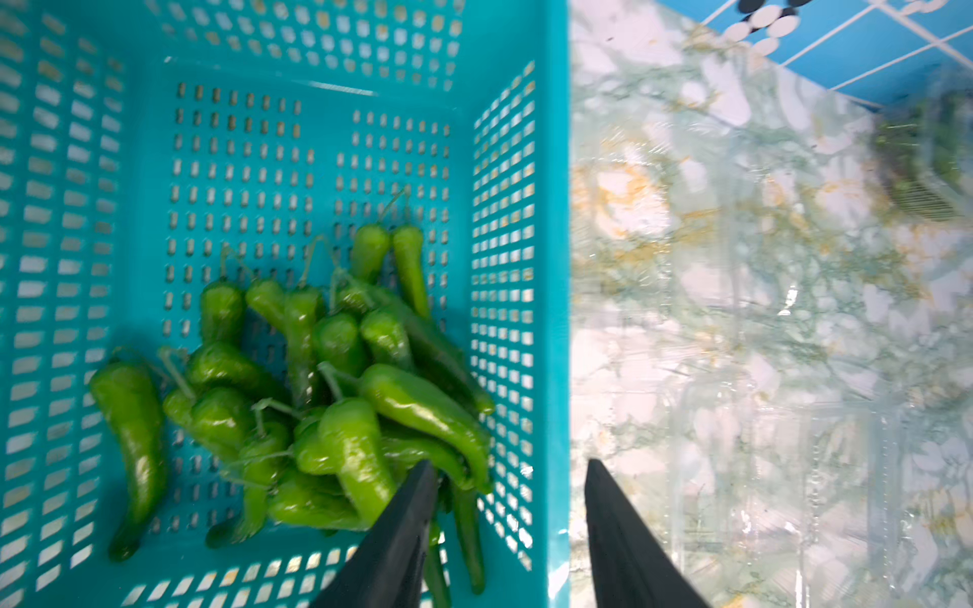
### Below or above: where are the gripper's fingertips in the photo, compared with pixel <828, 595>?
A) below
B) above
B) above

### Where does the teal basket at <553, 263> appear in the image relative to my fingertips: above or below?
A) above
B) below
A) above

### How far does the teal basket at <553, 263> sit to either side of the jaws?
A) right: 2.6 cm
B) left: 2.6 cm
A) right: 2.6 cm

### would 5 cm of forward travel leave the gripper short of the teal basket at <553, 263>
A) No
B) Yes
B) Yes

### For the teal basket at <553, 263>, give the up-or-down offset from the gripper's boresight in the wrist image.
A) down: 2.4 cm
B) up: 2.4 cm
B) up: 2.4 cm

